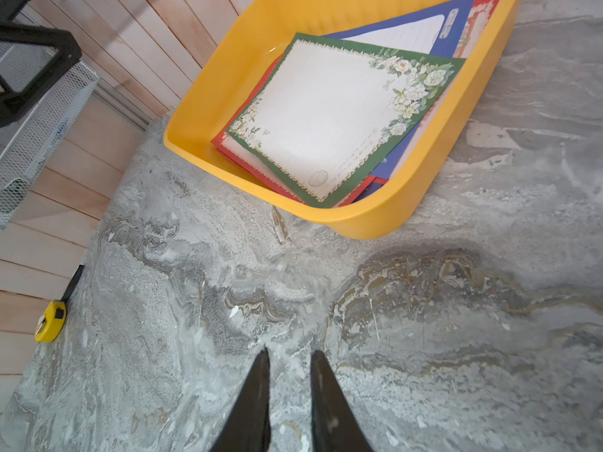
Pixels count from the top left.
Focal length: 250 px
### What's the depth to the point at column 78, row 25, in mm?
Approximately 472 millimetres.

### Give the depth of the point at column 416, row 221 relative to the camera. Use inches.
Approximately 7.6 inches.

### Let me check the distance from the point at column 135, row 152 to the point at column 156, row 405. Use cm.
Approximately 55.8 centimetres.

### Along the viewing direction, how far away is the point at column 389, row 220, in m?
Approximately 0.164 metres.

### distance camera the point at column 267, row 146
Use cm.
Approximately 31.2 centimetres.

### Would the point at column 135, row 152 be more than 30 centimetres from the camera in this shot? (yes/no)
Yes.

